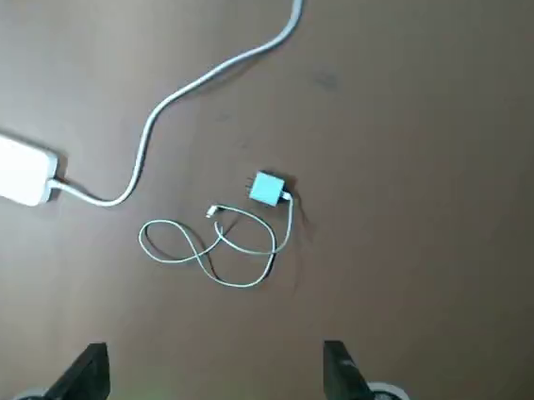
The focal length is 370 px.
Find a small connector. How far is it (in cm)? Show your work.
Location: (268, 191)
Endpoints: (253, 184), (283, 195)
Apparent size = √((283 − 253)² + (195 − 184)²) = 32 px
True size ≈ 4.9 cm
Depth = focal length × true size ÷ apparent size = 370 × 4.9 ÷ 32 = 56.7 cm
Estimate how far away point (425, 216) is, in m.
0.58
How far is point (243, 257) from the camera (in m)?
0.61
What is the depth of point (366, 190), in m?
0.57
